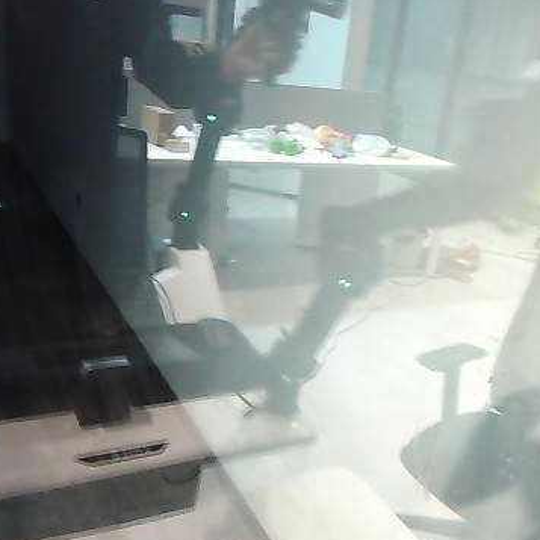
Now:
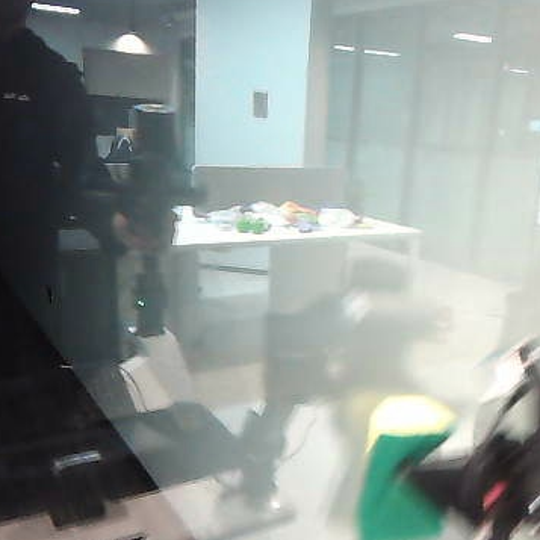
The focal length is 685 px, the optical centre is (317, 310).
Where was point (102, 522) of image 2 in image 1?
[125, 426]
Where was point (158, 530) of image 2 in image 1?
[179, 439]
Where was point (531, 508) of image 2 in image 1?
moved
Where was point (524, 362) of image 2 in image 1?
moved
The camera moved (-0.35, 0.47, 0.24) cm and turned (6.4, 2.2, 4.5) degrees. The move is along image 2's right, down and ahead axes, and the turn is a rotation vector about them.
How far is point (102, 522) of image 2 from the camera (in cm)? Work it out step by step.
Same point in image 1: (125, 426)
Lens distortion: small
Without the rotation = (125, 426) rotated by (-6.4, -2.2, -4.5) degrees = (104, 525)
Disparity in y = 525 − 522 = 3 px, too small to triangulate
Depth by eye ≈ 116.7 cm
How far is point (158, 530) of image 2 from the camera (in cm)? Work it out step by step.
Same point in image 1: (179, 439)
Lens distortion: small
Without the rotation = (179, 439) rotated by (-6.4, -2.2, -4.5) degrees = (161, 534)
Disparity in y = 534 − 530 = 4 px, too small to triangulate
Depth by eye ≈ 115.1 cm
